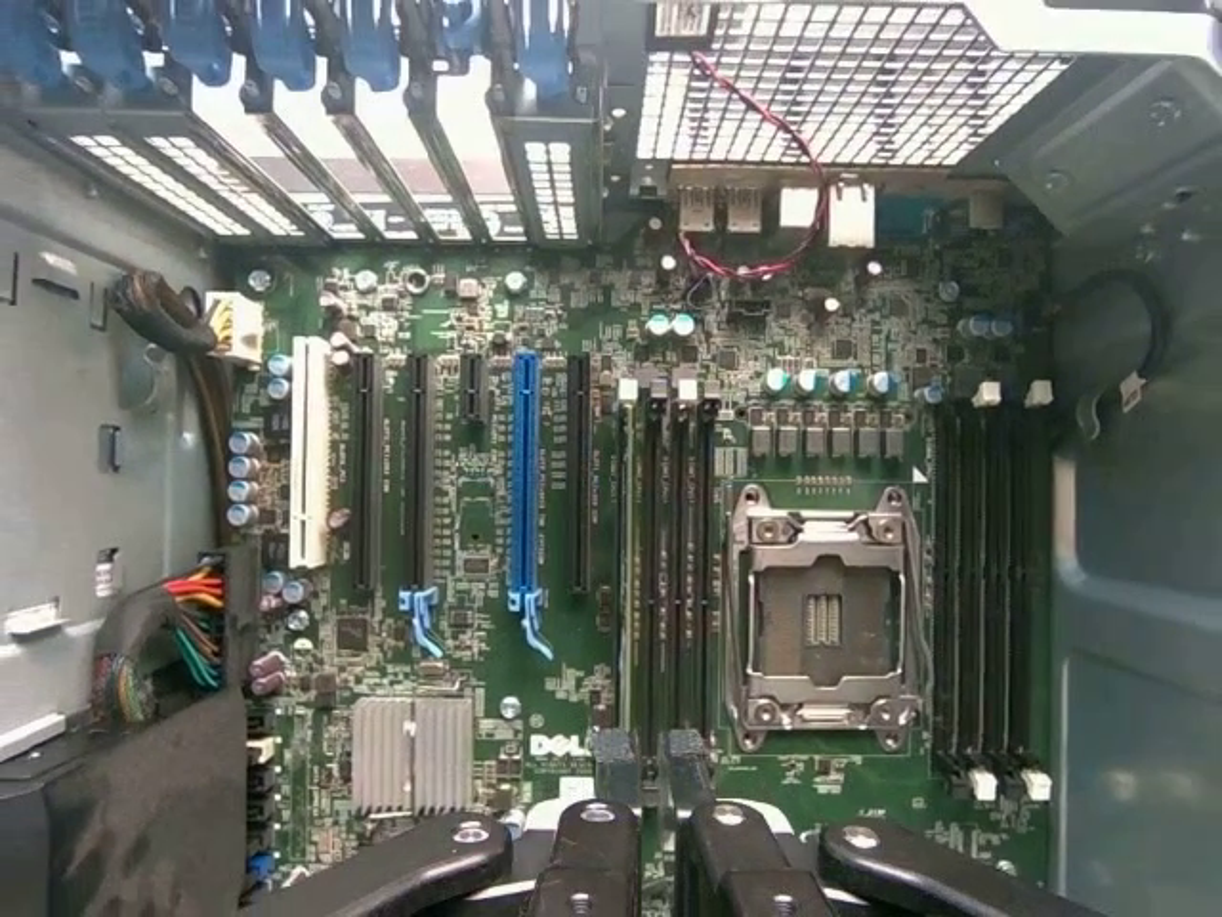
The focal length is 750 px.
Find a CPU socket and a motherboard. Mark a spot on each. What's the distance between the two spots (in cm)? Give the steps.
CPU socket: pixel (825, 639), depth ≈ 29.4 cm
Motherboard: pixel (562, 497), depth ≈ 29.5 cm
Offset in the image plane ≈ 11.7 cm
Depth offset = 29.5 - 29.4 = 0.1 cm
Distance = √(offset in the image plane² + depth offset²) = √(11.7² + 0.1²) = 11.7 cm
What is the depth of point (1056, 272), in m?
0.295
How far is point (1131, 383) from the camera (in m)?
0.257
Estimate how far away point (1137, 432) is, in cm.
25.6
